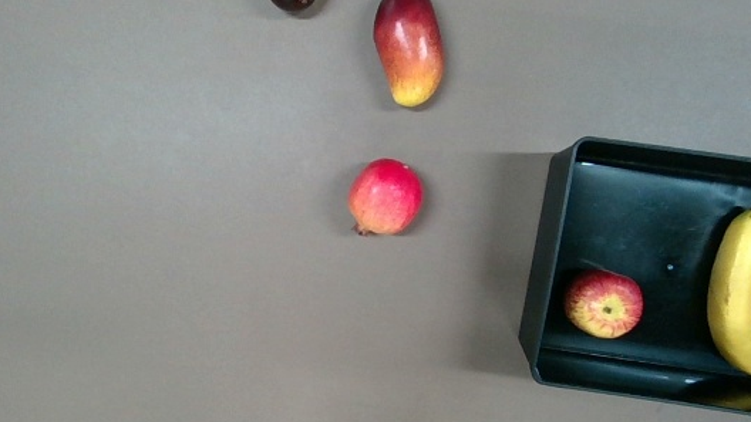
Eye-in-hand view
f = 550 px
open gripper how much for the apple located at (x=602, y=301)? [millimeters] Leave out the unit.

78

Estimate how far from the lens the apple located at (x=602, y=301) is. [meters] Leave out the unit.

0.558

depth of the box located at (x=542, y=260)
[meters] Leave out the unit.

0.571

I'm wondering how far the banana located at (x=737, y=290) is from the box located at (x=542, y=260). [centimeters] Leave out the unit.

20.9

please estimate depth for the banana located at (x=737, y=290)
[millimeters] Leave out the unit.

573

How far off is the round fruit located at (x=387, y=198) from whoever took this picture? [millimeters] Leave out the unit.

555

